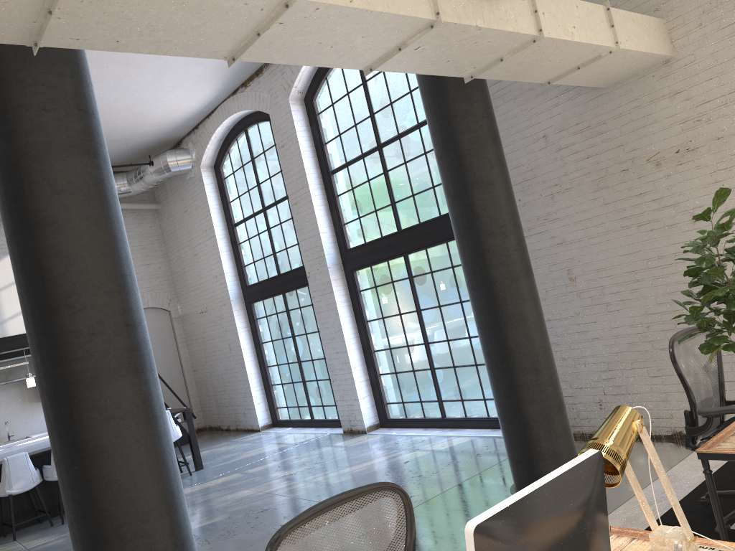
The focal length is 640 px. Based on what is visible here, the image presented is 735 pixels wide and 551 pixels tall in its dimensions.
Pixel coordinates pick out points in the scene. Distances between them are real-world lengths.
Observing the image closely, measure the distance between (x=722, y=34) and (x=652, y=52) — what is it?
0.50 metres

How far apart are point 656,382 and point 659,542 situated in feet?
12.8

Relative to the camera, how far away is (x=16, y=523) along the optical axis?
7.75 meters

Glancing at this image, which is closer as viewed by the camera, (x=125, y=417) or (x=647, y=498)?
(x=125, y=417)

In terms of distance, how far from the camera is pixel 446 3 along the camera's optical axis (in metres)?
3.28

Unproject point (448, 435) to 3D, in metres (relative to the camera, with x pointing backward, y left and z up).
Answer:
(-7.46, -0.95, -1.76)

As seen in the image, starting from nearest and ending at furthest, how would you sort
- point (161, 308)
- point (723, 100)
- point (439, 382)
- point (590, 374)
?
point (723, 100) < point (590, 374) < point (439, 382) < point (161, 308)

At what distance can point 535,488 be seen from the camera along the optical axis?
1.38 metres

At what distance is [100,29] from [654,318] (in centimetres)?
463

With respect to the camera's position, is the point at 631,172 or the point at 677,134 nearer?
the point at 677,134

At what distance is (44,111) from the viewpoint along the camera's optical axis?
9.49 ft

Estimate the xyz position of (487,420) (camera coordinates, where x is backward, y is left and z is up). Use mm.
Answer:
(-7290, -1377, -1544)

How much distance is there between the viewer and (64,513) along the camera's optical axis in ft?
26.5

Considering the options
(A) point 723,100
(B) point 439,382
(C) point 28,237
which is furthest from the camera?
(B) point 439,382

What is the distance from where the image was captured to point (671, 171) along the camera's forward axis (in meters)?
5.03

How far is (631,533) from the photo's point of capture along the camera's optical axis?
2.15m

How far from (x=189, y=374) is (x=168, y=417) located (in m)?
4.34

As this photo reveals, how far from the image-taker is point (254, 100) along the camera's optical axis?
9.49 meters

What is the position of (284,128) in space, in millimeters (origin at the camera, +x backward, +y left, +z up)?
(-9016, 1174, 2219)

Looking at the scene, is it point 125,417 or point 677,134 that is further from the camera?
point 677,134

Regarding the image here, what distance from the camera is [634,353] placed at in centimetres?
551

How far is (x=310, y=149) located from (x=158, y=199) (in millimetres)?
5124

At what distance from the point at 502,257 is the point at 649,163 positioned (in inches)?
60.4
